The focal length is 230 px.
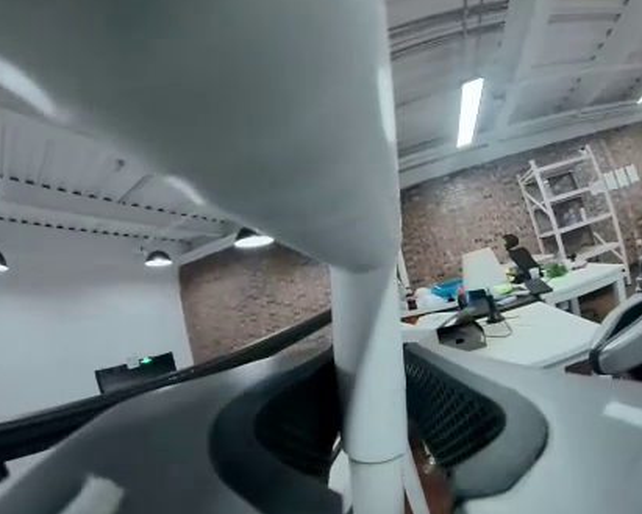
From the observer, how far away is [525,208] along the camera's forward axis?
268.4 centimetres

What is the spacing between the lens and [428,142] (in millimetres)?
3352

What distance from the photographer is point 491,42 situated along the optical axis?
1.36m

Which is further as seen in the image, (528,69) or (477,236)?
(477,236)

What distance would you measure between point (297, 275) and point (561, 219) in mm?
4414

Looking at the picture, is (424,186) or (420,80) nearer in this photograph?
(420,80)

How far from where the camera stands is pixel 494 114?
228.2 centimetres

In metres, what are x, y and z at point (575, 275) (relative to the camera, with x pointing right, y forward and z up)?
(1.653, 1.010, -0.177)

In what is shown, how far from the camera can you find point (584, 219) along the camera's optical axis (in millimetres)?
1951

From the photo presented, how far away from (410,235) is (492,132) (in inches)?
80.50

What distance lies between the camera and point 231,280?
17.143 ft

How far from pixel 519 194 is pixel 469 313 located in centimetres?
329.1

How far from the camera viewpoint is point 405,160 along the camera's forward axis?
3117 millimetres

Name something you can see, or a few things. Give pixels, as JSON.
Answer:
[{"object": "handle", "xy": [370, 306]}]

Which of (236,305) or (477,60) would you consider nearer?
(477,60)

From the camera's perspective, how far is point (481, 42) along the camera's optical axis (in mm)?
1388

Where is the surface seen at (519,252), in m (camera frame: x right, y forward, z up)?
(2.244, 2.105, 0.006)

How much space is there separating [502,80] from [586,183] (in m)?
2.32
